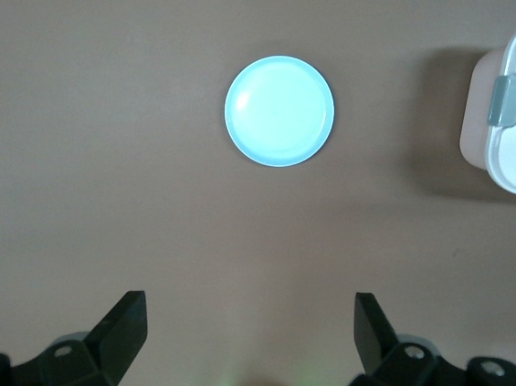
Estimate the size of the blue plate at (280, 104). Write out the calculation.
Physical size ≈ 18.6 cm
Edge pixels: (279, 56), (279, 166)
Size in pixels = 166 - 56 = 110 px
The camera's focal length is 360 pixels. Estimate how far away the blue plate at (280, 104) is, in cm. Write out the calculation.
Distance from the camera = focal length · physical size / size in pixels = 360 · 18.6 / 110 = 60.9 cm
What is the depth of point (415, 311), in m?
0.67
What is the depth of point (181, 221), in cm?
66.0
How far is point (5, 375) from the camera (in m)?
0.10
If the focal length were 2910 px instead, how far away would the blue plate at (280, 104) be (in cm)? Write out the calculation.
Distance from the camera = focal length · physical size / size in pixels = 2910 · 18.6 / 110 = 492.1 cm
